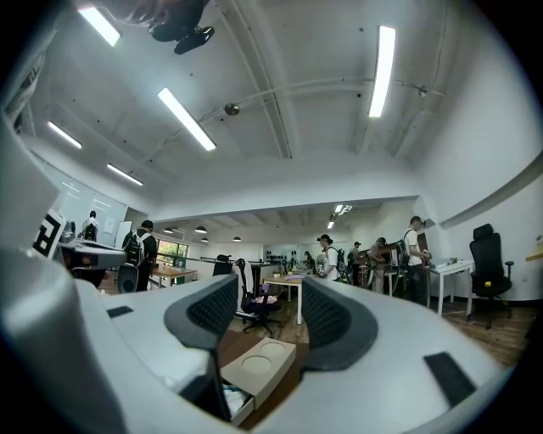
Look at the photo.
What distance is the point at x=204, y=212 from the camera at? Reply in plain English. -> The point at x=204, y=212 lies at roughly 10.4 ft from the camera.
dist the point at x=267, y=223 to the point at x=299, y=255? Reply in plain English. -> The point at x=299, y=255 lies at a distance from the point at x=267, y=223 of about 6.6 ft.
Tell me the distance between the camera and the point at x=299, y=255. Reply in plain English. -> The point at x=299, y=255 has a depth from the camera of 17.1 ft.
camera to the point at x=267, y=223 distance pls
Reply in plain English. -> The point at x=267, y=223 sits 19.1 ft from the camera.
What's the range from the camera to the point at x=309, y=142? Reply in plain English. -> From where the picture was taken, the point at x=309, y=142 is about 8.4 ft away.
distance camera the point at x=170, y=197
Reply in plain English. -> The point at x=170, y=197 has a depth from the camera of 13.0 ft.
